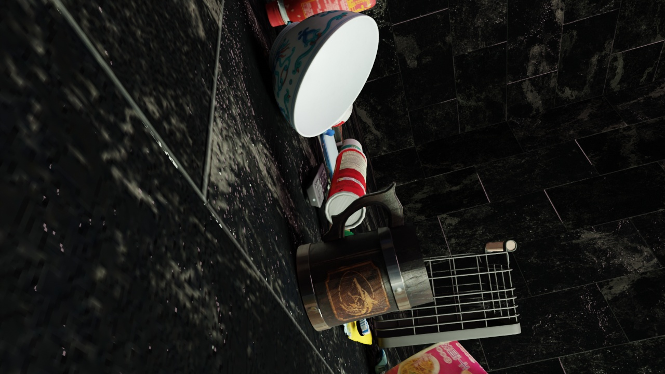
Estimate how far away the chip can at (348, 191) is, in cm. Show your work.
Edges: (348, 144), (345, 228)
Actual size parallel to the image plane ≈ 12.1 cm
Apparent size = √((348 − 345)² + (228 − 144)²) = 84 px
Focal length ≈ 480 px
Depth = focal length × actual size ÷ apparent size = 480 × 12.1 ÷ 84 = 69.1 cm
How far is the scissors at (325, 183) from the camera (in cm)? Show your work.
Edges: (323, 140), (323, 233)
Actual size parallel to the image plane ≈ 13.7 cm
Apparent size = 233 − 140 = 93 px
Depth = focal length × actual size ÷ apparent size = 480 × 13.7 ÷ 93 = 70.7 cm
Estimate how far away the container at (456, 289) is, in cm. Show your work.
Edges: (370, 319), (516, 304)
Actual size parallel to the image plane ≈ 23.1 cm
Apparent size = √((516 − 370)² + (319 − 304)²) = 147 px
Depth = focal length × actual size ÷ apparent size = 480 × 23.1 ÷ 147 = 75.4 cm
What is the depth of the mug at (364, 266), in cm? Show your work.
Edges: (297, 279), (419, 244)
Actual size parallel to the image plane ≈ 11.6 cm
Apparent size = √((419 − 297)² + (279 − 244)²) = 127 px
Depth = focal length × actual size ÷ apparent size = 480 × 11.6 ÷ 127 = 43.8 cm
